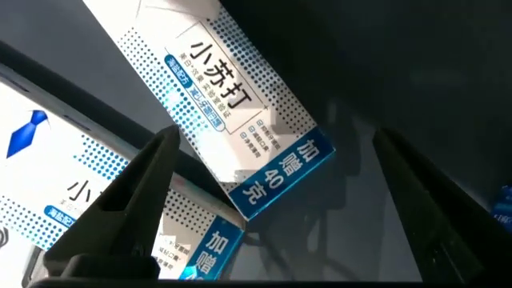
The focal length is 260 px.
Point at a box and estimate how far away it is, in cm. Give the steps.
Location: (258, 141)
Opposite edges: (167, 109), (253, 46)
Size in pixels = sqrt((253 - 167)**2 + (109 - 46)**2) = 107 px
Physical size ~ 5.2 cm
Depth = focal length * physical size / size in pixels = 260 * 5.2 / 107 = 12.6 cm
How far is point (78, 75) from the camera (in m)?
0.17
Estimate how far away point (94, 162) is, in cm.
12.2
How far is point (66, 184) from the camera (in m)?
0.12
